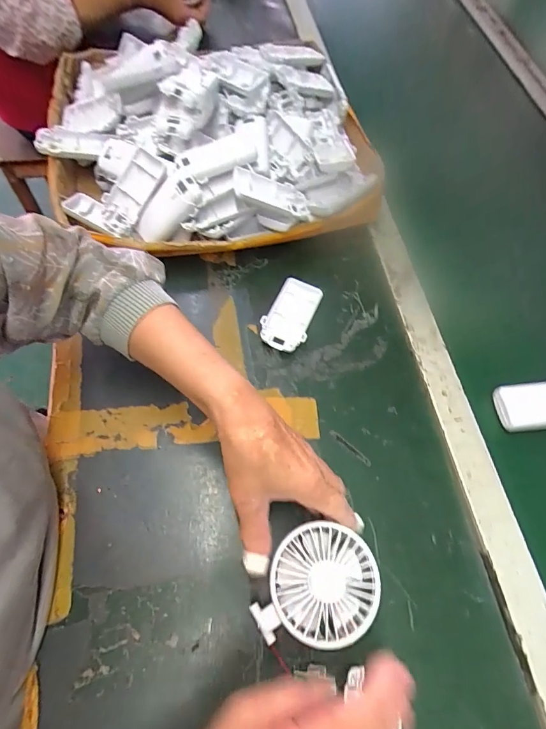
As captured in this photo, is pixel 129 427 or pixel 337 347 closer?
pixel 129 427

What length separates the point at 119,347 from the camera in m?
0.354

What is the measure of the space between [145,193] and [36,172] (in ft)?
1.783

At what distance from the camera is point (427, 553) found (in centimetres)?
37.2

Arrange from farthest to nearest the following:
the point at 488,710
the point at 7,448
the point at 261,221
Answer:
the point at 261,221 > the point at 488,710 > the point at 7,448

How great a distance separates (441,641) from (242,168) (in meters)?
0.507

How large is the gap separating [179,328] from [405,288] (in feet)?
1.026

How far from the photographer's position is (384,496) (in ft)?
1.290

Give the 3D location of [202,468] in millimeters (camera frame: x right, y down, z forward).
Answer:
(-69, 102, 392)

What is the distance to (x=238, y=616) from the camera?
337mm

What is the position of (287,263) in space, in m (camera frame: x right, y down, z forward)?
(0.019, -0.129, 0.509)

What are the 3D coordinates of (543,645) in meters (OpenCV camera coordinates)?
(0.231, 0.239, 0.340)

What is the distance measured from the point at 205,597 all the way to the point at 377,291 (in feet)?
1.254

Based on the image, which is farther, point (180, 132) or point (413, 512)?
point (180, 132)

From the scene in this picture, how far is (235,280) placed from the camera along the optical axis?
492 mm

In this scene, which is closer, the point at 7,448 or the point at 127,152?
the point at 7,448

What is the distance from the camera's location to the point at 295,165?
1.657 ft

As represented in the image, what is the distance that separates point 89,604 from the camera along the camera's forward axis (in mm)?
330

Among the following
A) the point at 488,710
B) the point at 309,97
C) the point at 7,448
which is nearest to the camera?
the point at 7,448

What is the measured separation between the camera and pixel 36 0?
0.581 m

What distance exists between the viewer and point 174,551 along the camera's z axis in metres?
0.356

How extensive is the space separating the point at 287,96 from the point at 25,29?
41.7cm

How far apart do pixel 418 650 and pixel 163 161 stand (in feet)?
1.840
